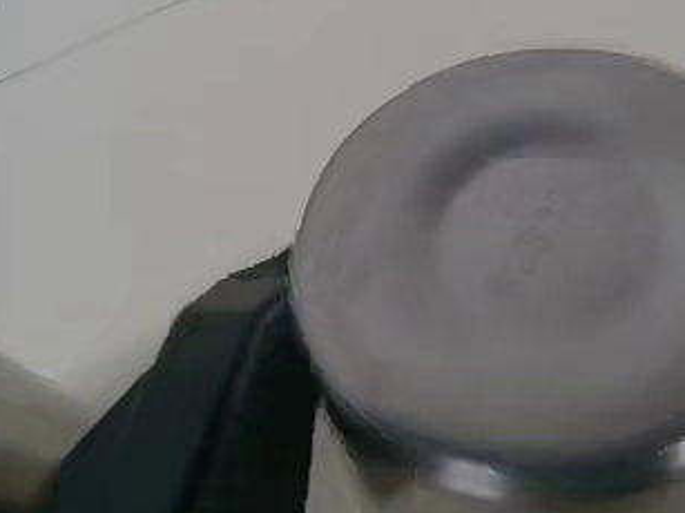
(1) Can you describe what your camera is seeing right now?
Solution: A round, grey metallic-looking object with a circular ring on its face is seen close up and slightly blurred, with a dark angular part beside it and a plain pale surface behind.
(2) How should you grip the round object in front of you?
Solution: Gently but firmly, by its sides.
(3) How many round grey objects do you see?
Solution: Just one.
(4) What is the direct line distance between the point at (x=358, y=299) and the point at (x=186, y=465)? Answer in cm.
Solution: Around 2.0cm.
